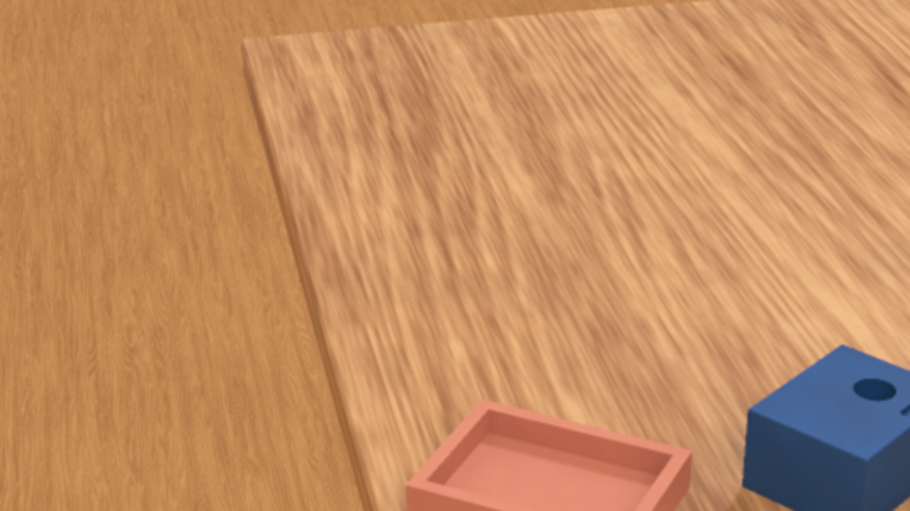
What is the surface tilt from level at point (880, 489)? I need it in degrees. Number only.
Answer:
90
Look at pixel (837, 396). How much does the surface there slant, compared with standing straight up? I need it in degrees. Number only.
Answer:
90
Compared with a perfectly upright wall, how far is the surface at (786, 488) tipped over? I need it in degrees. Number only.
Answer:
0
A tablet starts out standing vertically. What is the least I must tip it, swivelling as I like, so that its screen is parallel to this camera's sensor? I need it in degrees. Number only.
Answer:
28
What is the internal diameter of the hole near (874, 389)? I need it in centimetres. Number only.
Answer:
2.0
